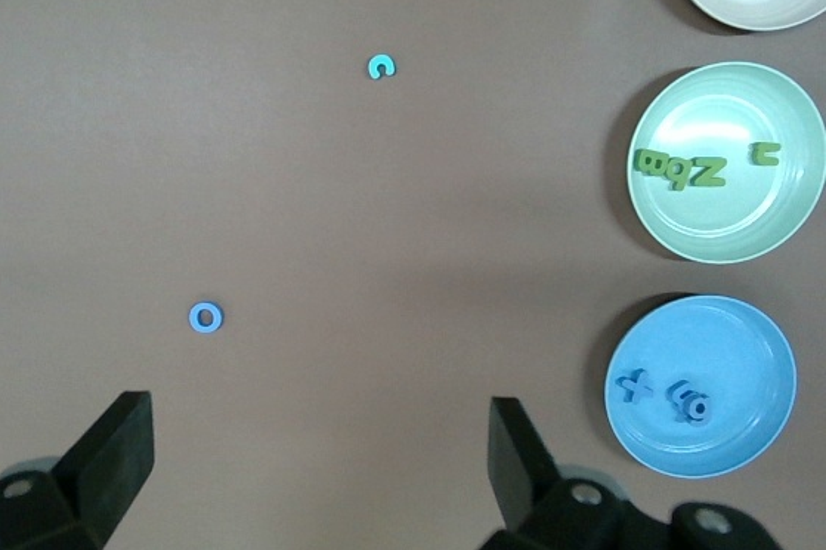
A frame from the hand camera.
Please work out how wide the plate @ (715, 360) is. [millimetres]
Roughly 199 millimetres.

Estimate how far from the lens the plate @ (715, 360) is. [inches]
Depth: 23.6 inches.

